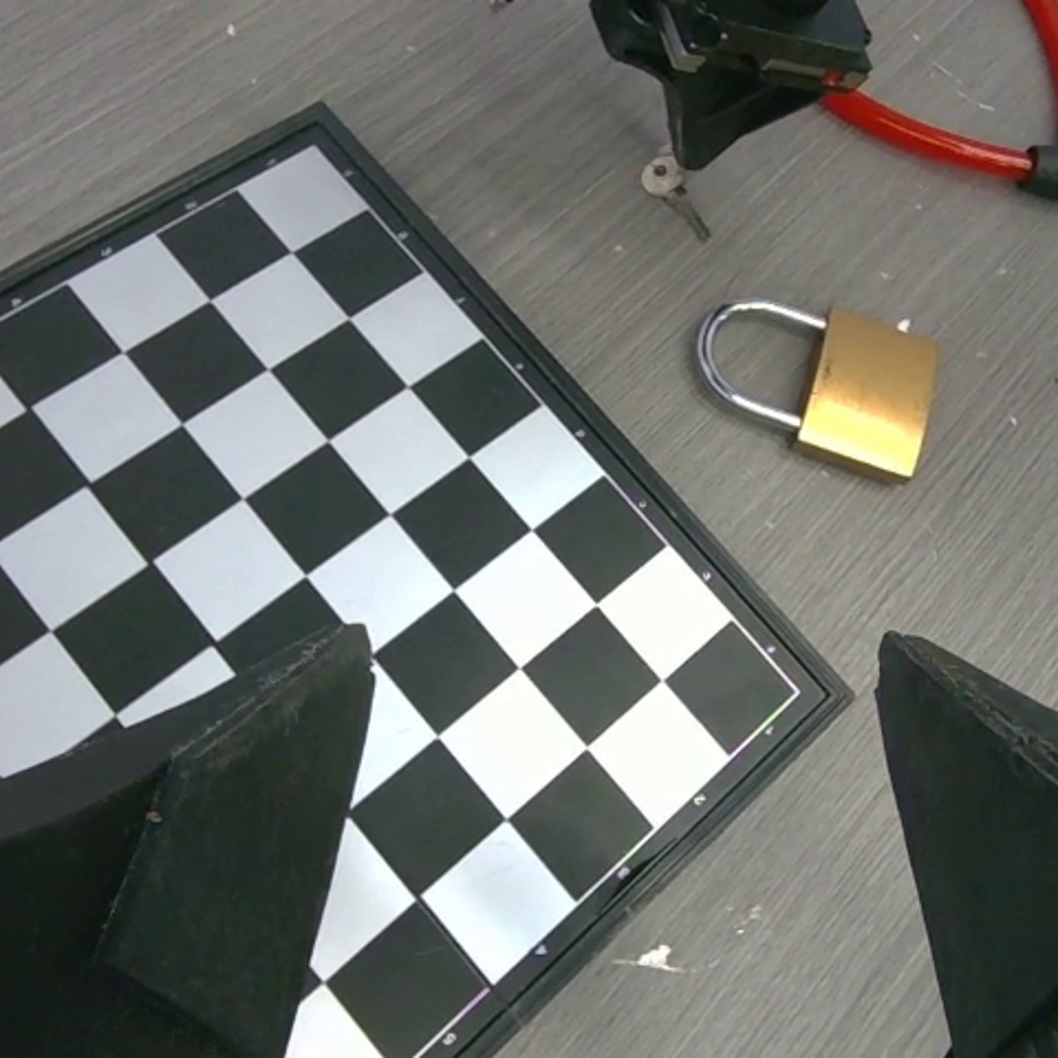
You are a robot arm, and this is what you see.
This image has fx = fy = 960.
Whats the length of the brass padlock at (x=851, y=393)
a. 6.2 inches
b. 2.4 inches
c. 3.9 inches
=> c
What's the straight distance from the brass padlock at (x=851, y=393) over to the small silver key at (x=666, y=177)?
a. 3.7 inches
b. 5.2 inches
c. 2.6 inches
d. 1.9 inches
=> b
Given the small silver key at (x=666, y=177) and the black-and-white chessboard at (x=144, y=505), return the one closer to the camera.
a. the black-and-white chessboard
b. the small silver key
=> a
